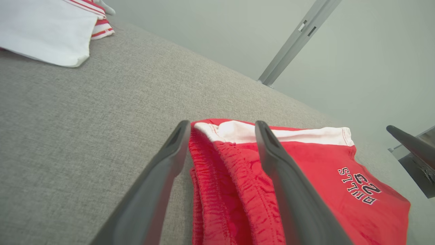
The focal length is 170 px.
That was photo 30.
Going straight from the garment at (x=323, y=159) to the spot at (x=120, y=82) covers 11.1 inches.
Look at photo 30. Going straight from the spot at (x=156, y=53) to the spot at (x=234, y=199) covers 9.3 inches.
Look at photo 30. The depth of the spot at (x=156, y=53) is 10.1 inches.
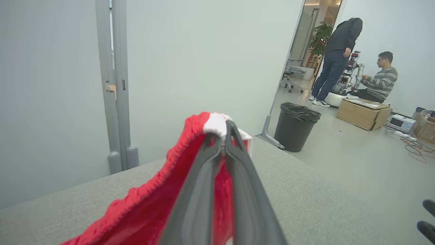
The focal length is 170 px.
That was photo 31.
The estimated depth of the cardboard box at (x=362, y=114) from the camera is 91.9 inches.
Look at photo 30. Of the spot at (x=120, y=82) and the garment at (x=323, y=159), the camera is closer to the spot at (x=120, y=82).
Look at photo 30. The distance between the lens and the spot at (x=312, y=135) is 9.6 inches.
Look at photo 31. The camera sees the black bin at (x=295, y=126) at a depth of 46.5 inches.
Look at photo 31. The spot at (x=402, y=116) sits 97.1 inches from the camera.
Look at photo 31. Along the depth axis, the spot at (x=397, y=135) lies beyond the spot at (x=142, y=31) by 65.6 inches.
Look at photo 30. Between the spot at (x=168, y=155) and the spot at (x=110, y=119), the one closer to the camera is the spot at (x=168, y=155).
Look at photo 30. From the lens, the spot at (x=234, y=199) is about 4.7 inches away.
